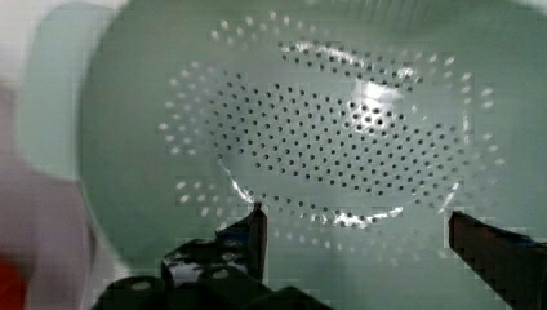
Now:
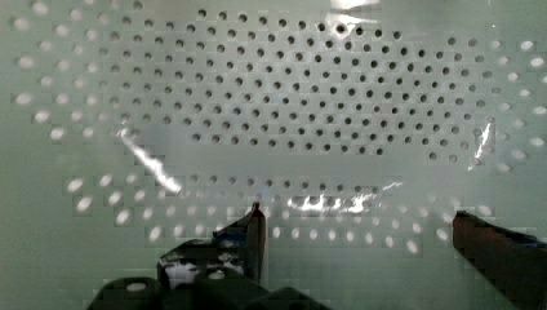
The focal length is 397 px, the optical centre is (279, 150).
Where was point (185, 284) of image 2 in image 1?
on the gripper
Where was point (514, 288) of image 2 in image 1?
on the gripper
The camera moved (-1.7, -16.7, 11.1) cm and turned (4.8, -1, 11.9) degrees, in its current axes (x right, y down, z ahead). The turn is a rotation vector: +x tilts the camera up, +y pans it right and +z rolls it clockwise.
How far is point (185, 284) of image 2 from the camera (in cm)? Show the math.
In image 1: it moves with the camera, so can't triangulate
Estimated depth ~ 10.6 cm
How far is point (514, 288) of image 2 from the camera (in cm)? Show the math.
In image 1: it moves with the camera, so can't triangulate
Estimated depth ~ 12.9 cm
